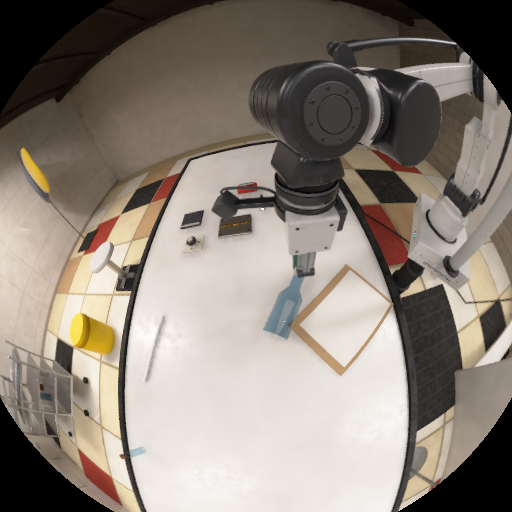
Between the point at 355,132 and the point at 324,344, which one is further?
the point at 324,344

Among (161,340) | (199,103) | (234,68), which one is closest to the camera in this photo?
(161,340)

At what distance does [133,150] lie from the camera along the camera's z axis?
3.894 meters

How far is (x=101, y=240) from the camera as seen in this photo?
2.699 m

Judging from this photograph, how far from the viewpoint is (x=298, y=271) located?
0.807 ft

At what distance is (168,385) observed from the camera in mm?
519

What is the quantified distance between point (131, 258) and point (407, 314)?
11.338 ft

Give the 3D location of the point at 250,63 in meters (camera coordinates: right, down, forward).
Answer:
(-0.129, -4.530, 2.352)

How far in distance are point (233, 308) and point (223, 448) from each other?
588 millimetres

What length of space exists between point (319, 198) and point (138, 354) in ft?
2.998

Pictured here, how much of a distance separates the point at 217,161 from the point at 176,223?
31.94 inches

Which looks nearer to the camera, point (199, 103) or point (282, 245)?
point (282, 245)

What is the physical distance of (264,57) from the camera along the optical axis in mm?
2210

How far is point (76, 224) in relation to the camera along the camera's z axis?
301.0 centimetres

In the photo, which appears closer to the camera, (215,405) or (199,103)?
(215,405)

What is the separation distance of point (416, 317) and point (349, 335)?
4.417 ft

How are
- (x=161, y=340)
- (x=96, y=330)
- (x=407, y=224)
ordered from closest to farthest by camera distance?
(x=161, y=340) < (x=96, y=330) < (x=407, y=224)

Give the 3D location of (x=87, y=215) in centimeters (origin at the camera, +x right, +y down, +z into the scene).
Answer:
(-496.9, -119.4, 340.7)

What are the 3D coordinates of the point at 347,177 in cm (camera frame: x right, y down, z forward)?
(146.2, -125.4, 236.4)

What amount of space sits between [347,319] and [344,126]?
0.638 meters

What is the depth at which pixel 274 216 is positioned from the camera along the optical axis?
3.015ft

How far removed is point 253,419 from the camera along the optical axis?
1.388ft

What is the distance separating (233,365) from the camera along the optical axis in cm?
55.0
